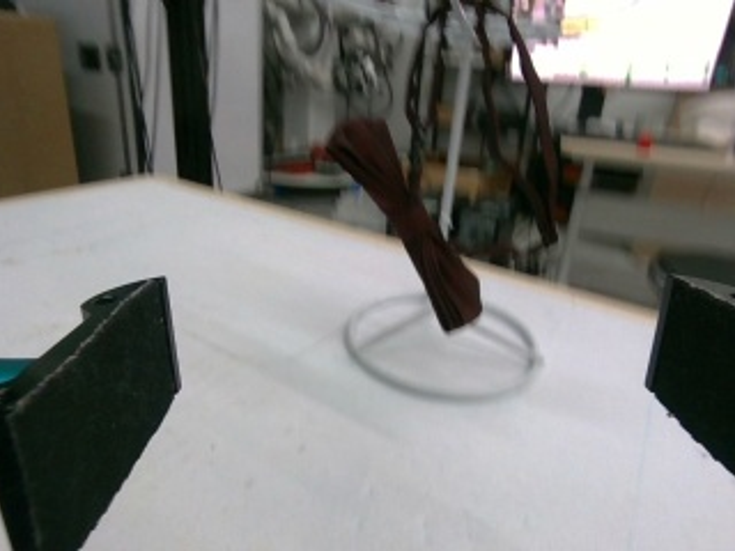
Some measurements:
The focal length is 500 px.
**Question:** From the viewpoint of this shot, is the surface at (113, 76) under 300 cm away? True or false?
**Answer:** true

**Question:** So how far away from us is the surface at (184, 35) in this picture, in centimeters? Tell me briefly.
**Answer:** The depth of the surface at (184, 35) is 137.8 cm.

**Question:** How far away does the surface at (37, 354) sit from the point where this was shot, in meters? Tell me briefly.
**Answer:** Along the camera's viewing axis, the surface at (37, 354) is 0.312 m out.

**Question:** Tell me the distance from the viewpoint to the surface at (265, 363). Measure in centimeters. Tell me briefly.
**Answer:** From where the picture was taken, the surface at (265, 363) is about 31.9 cm away.

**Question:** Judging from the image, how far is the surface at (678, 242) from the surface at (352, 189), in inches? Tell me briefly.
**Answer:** A string stretched from the surface at (678, 242) to the surface at (352, 189) would measure 74.9 in.

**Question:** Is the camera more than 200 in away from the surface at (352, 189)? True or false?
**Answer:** false

